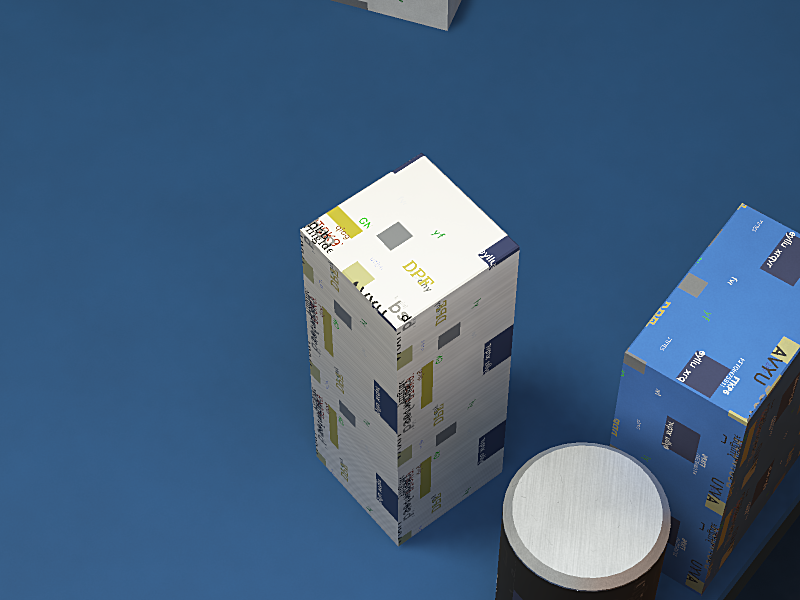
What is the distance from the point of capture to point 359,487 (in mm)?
989

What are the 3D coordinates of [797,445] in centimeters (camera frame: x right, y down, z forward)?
(19.8, 7.2, 99.5)

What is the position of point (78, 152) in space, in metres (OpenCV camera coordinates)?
(-0.182, -0.084, 1.135)

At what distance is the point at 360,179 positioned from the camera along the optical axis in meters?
1.12

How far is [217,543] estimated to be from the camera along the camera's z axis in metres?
0.99

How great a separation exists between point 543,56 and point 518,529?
1.280 feet

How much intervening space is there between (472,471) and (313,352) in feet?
0.36

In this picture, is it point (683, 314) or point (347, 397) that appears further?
point (347, 397)

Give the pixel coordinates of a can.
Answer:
(582, 527)

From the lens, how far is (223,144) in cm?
113.8

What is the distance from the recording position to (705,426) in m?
0.86

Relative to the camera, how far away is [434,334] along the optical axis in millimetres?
858

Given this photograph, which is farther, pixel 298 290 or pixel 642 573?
pixel 298 290

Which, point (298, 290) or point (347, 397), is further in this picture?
point (298, 290)

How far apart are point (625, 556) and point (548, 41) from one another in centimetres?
41.3

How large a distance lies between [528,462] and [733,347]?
0.348 feet

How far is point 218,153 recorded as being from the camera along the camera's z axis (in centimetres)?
113.4

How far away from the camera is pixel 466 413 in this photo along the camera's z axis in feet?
3.07
